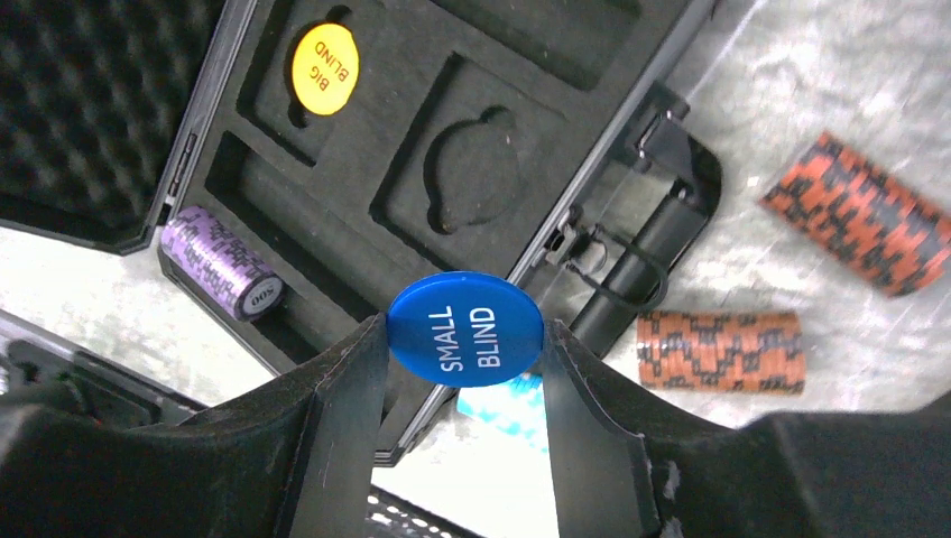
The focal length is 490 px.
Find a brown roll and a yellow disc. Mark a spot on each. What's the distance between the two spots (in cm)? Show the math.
Brown roll: pixel (704, 352), depth ≈ 21.6 cm
Yellow disc: pixel (325, 66), depth ≈ 26.9 cm
Offset across the image ≈ 23.9 cm
Depth offset = 26.9 − 21.6 = 5.3 cm
Distance = √(offset across the image² + depth offset²) = √(23.9² + 5.3²) = 24.5 cm
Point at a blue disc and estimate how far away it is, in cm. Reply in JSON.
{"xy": [463, 319], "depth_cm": 14.1}
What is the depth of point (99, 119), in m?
0.283
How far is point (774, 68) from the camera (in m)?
0.225
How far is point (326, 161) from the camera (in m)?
0.255
